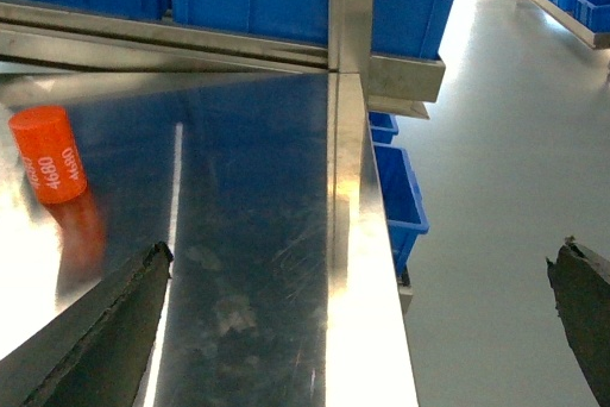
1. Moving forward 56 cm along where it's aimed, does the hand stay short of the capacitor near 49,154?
no
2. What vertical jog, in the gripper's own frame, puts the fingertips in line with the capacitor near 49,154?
14.9 cm down
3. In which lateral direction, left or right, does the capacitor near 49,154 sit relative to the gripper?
left
